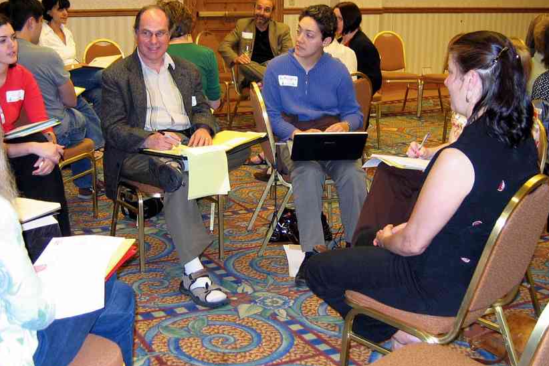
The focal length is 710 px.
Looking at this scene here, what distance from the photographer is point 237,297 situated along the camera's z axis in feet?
11.4

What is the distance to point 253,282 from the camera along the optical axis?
3640 millimetres

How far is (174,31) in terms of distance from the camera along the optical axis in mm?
4575

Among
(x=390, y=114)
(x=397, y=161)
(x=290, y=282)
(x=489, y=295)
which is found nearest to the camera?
(x=489, y=295)

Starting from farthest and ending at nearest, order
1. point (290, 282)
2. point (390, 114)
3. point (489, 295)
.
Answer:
1. point (390, 114)
2. point (290, 282)
3. point (489, 295)

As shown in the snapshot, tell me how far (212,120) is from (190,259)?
0.83 metres

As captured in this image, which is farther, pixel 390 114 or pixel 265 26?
pixel 390 114

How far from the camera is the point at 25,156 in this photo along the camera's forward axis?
3.37 m

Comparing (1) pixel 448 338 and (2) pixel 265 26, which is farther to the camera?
(2) pixel 265 26

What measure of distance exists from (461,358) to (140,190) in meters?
2.15

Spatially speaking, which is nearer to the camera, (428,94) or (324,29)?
(324,29)

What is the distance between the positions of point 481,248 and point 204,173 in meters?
1.55

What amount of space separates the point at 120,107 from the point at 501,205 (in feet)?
7.14

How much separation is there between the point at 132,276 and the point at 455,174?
7.02 ft

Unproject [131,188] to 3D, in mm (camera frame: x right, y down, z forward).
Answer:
(-751, 28, 3688)

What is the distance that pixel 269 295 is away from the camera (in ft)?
11.4

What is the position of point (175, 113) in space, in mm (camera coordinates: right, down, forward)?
(-540, -379, 3832)

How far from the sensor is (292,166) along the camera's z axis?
147 inches

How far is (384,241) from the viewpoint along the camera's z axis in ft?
7.84

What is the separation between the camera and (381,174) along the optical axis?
2911 mm

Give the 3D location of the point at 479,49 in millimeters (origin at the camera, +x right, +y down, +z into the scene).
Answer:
(637, -413, 2203)

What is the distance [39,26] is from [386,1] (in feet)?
20.1

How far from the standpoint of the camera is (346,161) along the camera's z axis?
3699 mm
